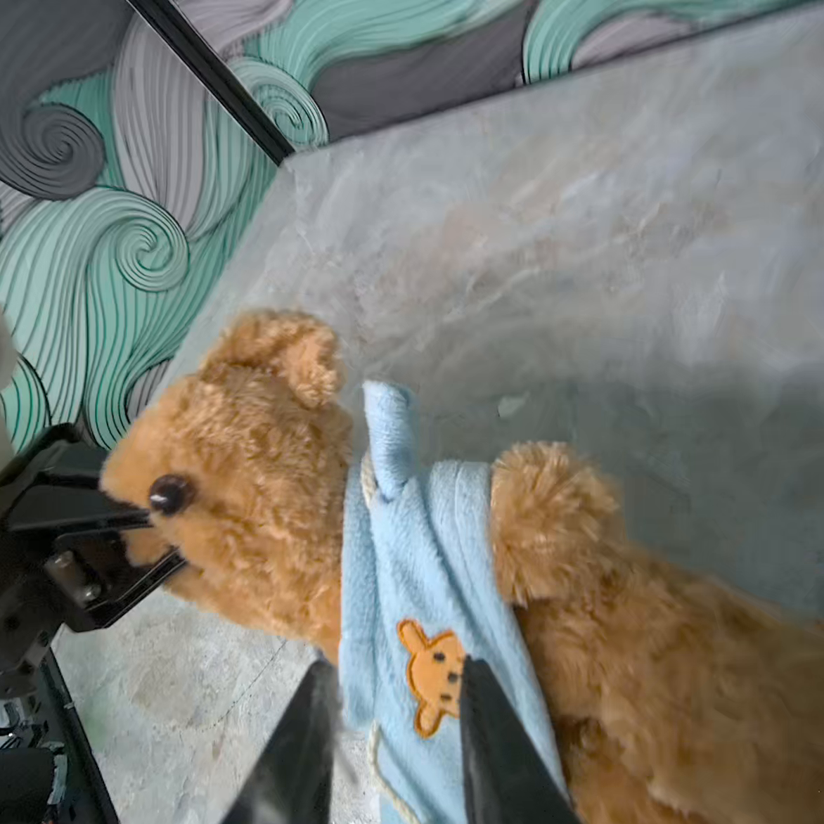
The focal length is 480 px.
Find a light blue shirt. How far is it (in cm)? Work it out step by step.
Location: (415, 540)
Edges: (342, 628), (498, 592)
Apparent size = √((498 - 342)² + (628 - 592)²) = 160 px
Physical size ≈ 5.4 cm
Depth = focal length · physical size / apparent size = 480 · 5.4 / 160 = 16.2 cm
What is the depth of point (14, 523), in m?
0.182
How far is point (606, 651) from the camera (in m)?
0.146
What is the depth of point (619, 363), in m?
0.296
